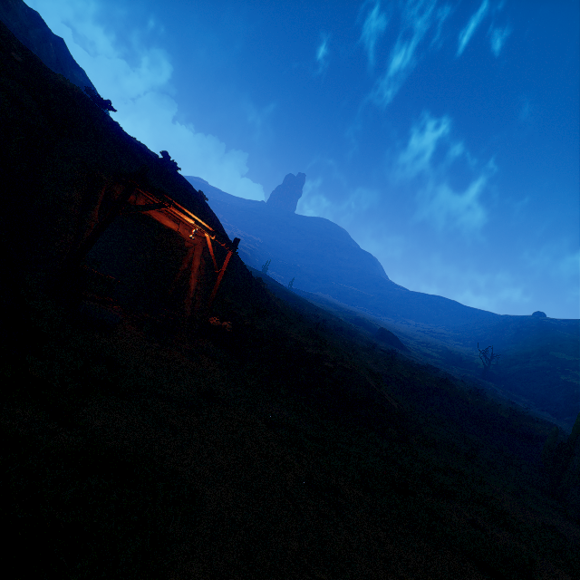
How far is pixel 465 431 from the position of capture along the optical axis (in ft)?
61.7

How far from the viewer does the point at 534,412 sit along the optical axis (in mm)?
35844

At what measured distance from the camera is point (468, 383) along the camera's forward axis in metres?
38.6

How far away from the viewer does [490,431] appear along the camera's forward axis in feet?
64.4

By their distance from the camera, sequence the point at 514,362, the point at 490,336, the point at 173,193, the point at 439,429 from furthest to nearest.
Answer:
the point at 490,336
the point at 514,362
the point at 439,429
the point at 173,193

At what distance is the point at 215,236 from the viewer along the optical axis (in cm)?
1197

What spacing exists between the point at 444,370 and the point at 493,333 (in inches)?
1743

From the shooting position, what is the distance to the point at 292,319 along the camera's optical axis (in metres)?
19.1

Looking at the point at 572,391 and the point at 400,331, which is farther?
the point at 400,331

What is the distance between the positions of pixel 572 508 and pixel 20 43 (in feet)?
95.0

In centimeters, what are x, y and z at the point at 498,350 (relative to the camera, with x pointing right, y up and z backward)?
(4952, -1429, -6875)

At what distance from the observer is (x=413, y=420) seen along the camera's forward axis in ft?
42.8

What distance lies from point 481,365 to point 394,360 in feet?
138

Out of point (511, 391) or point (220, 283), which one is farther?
point (511, 391)

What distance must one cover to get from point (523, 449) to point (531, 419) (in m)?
6.76

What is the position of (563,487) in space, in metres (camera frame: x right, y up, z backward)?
(11.84, -8.54, -12.56)

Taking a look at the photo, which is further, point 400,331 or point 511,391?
point 400,331

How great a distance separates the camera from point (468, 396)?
23250 millimetres

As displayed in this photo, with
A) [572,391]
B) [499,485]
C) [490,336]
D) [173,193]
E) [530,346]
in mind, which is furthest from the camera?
[490,336]

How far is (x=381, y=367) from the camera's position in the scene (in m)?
21.6

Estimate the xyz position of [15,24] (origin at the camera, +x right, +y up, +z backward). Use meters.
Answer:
(-25.63, 24.78, -27.11)

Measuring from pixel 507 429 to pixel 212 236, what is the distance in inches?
921

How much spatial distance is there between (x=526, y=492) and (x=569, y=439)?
4.15 metres
